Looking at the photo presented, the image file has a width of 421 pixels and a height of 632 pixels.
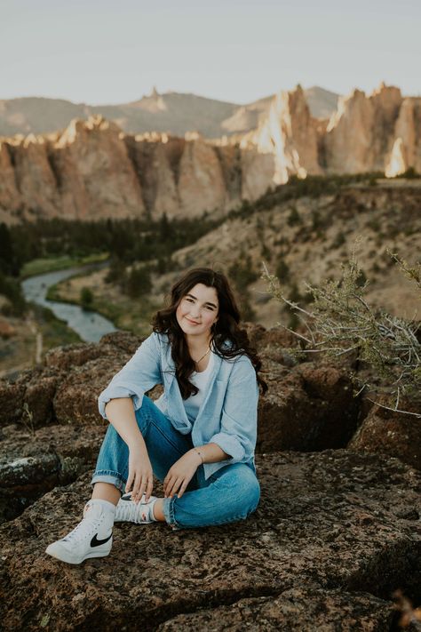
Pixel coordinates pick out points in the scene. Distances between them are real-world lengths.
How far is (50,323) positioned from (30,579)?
714 inches

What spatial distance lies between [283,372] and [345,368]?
0.51 meters

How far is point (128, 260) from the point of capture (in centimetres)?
3322

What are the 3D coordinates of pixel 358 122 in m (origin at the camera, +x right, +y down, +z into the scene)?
(13.66, -17.89, 50.50)

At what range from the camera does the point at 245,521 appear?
101 inches

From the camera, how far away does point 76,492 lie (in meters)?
2.92

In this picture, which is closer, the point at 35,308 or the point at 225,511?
the point at 225,511

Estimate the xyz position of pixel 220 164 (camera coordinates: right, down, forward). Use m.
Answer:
(1.14, -16.81, 60.88)

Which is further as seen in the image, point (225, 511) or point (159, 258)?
point (159, 258)

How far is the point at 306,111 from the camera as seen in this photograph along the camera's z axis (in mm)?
51781

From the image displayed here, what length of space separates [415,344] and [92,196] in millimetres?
59692

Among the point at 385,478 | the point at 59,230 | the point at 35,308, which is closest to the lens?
the point at 385,478

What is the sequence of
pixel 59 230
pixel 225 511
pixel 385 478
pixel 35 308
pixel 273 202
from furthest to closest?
pixel 59 230
pixel 273 202
pixel 35 308
pixel 385 478
pixel 225 511

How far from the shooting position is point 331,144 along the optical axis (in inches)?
2050

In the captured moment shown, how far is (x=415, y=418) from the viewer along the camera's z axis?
342cm

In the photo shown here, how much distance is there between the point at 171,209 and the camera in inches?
2406

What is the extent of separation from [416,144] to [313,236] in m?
32.7

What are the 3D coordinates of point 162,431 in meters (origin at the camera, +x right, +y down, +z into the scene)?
(-0.23, 0.55, 2.62)

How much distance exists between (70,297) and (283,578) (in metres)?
24.9

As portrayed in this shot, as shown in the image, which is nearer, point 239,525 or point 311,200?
point 239,525

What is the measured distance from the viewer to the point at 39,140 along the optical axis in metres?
58.8

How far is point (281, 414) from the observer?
3.75 m

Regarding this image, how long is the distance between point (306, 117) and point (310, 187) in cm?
2834
